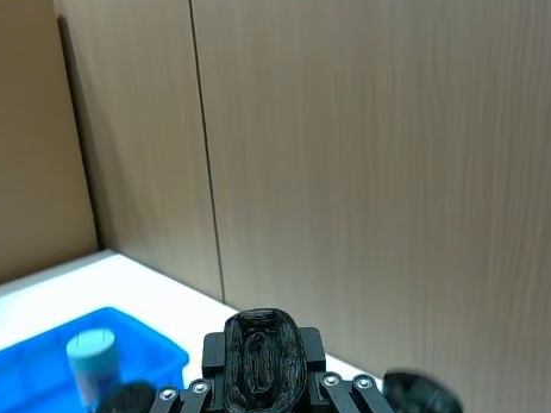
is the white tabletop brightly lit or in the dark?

Brightly lit.

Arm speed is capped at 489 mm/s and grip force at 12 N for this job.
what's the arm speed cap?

489 mm/s.

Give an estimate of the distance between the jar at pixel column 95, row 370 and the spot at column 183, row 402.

38 centimetres

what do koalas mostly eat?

Koalas mostly eat eucalyptus leaves.

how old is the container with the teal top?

Can't tell from the photo.

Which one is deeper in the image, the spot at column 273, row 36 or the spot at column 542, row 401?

the spot at column 273, row 36

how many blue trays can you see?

There is one blue tray.

